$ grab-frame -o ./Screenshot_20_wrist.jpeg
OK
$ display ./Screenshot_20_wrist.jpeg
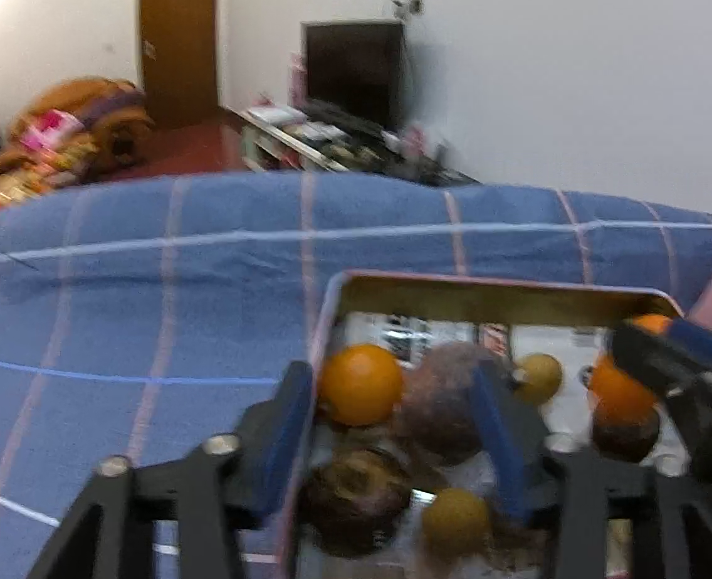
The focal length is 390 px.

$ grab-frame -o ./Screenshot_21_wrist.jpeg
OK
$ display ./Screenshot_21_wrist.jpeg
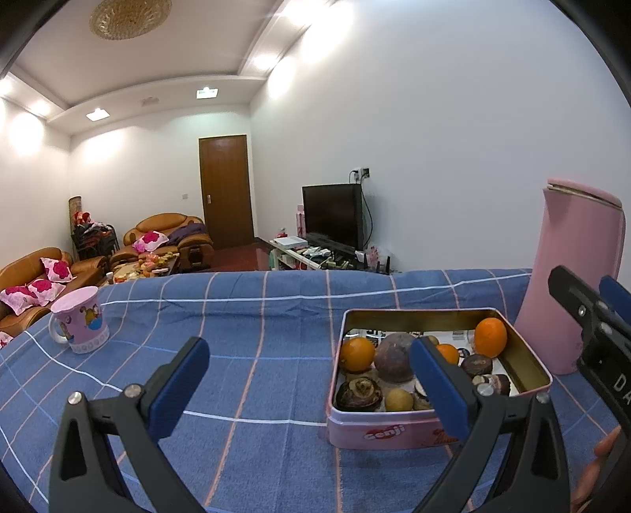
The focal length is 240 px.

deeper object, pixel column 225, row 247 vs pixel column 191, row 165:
Pixel column 225, row 247
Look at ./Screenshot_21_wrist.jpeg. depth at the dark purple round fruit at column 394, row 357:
20.2 cm
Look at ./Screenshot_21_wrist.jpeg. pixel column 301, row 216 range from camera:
234.6 cm
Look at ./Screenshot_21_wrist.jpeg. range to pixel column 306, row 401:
20.4 cm
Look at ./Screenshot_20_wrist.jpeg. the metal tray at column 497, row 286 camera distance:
19.0 cm
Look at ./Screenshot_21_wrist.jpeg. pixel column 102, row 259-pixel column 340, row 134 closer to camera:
Pixel column 340, row 134
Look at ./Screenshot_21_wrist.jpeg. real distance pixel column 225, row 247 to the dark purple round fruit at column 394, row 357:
443.2 cm
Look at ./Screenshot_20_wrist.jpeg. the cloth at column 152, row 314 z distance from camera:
21.5 cm
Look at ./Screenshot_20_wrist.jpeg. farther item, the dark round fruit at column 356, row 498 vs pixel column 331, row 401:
Pixel column 331, row 401
